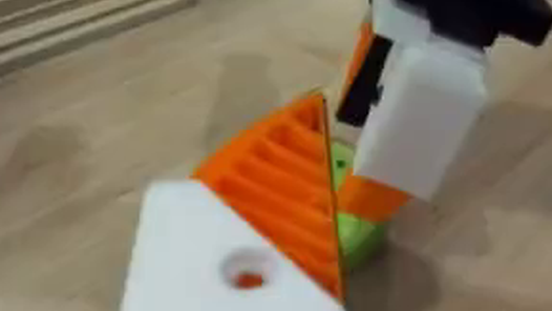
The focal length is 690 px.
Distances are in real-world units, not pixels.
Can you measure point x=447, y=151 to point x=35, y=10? The direct distance between point x=447, y=151 and point x=35, y=10 works out to 334 mm.
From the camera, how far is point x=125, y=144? The camera sees point x=125, y=144 at a depth of 432 mm.
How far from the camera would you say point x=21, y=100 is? From the viewpoint of this photo, point x=21, y=100 is 464 mm away.
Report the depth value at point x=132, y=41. From the viewpoint of this photo, point x=132, y=41 is 515 mm away.
